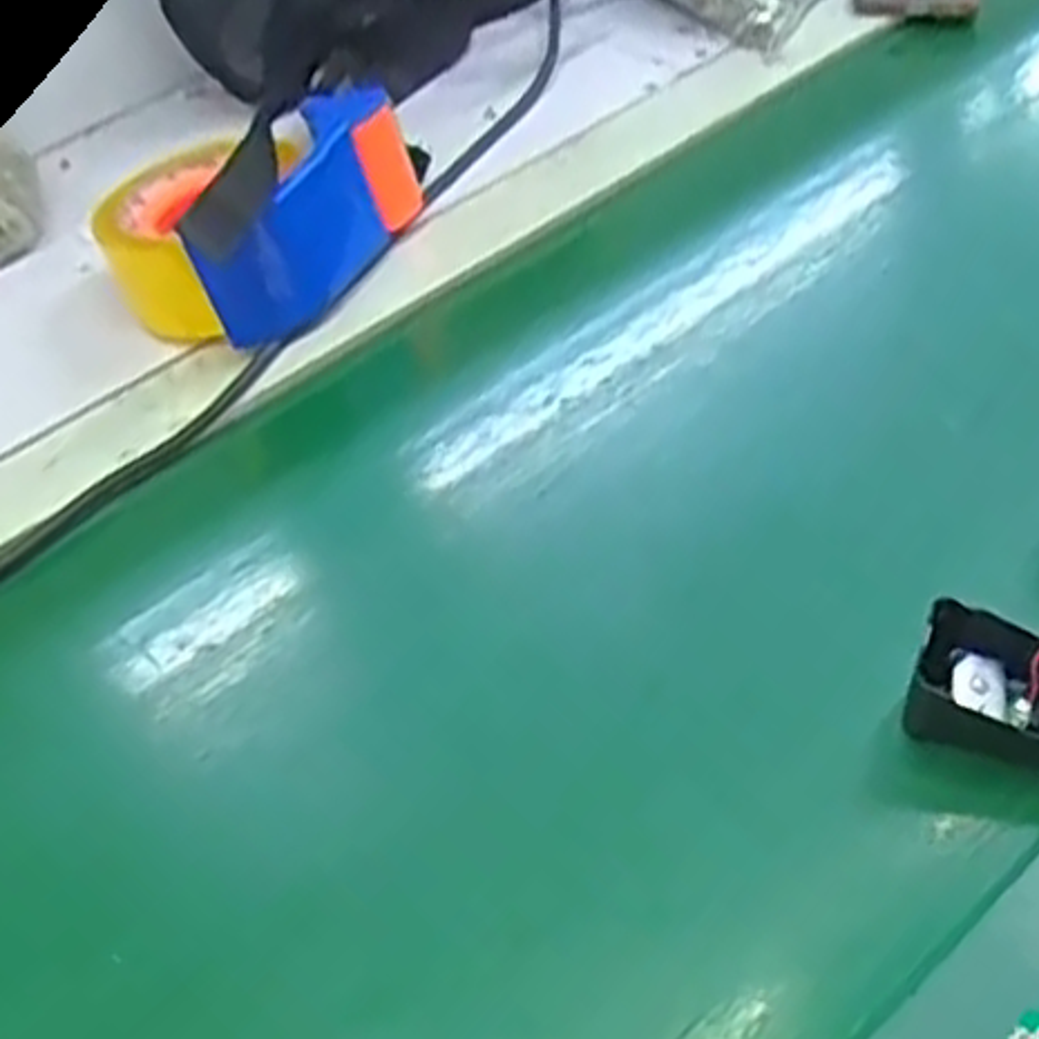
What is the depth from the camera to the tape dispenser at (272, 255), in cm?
64.8
